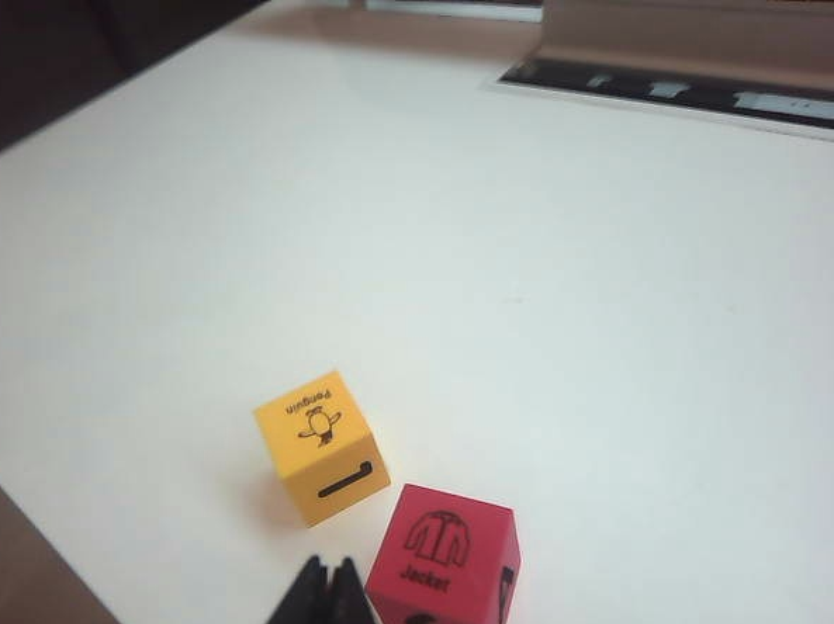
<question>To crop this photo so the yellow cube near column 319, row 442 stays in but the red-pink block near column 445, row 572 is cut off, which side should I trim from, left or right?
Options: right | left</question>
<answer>right</answer>
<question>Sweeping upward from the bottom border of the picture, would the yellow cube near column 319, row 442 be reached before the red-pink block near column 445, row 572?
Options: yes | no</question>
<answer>no</answer>
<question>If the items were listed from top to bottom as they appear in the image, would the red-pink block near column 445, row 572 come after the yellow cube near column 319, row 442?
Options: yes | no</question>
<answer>yes</answer>
